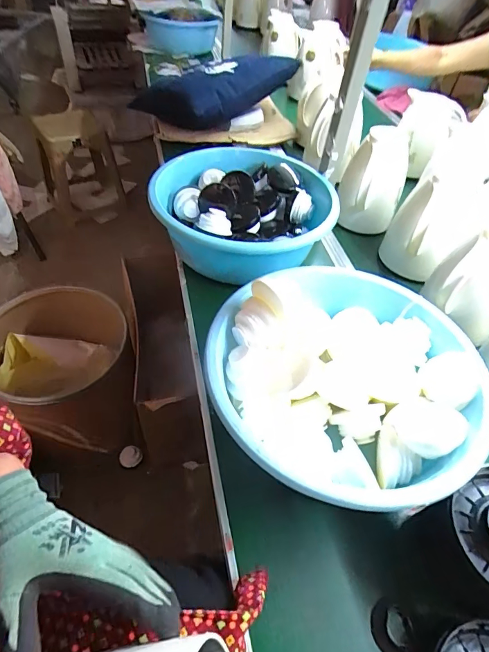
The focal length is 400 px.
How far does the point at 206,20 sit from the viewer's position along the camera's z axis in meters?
0.811

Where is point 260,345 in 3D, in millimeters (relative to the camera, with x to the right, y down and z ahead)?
(22, 26, 549)

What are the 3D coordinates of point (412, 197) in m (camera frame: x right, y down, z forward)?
(0.329, -0.252, 0.776)

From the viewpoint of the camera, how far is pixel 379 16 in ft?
1.946

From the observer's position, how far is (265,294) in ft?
1.828

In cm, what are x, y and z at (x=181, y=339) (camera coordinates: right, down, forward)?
(-23.1, 4.9, 144.6)

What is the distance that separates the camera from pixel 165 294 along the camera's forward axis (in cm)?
138.7

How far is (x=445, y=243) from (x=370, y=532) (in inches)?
21.05

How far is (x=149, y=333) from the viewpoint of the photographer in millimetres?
1483

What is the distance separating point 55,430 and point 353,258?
3.179 feet

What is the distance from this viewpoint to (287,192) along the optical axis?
78.7 cm

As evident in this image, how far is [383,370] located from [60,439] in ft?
3.297

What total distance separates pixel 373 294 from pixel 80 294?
870 millimetres

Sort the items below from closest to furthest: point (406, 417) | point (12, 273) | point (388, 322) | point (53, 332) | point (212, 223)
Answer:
point (406, 417) < point (388, 322) < point (212, 223) < point (53, 332) < point (12, 273)

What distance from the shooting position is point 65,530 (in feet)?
1.092

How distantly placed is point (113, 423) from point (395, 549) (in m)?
0.929

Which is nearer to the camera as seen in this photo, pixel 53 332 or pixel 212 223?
pixel 212 223

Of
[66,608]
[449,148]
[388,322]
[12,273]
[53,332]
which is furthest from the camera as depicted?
[12,273]

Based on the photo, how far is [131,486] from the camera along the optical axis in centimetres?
124.0

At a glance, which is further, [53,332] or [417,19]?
[417,19]

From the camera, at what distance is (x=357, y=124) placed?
831 mm

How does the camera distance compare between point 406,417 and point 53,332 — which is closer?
point 406,417

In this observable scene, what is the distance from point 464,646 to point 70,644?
1.319 feet
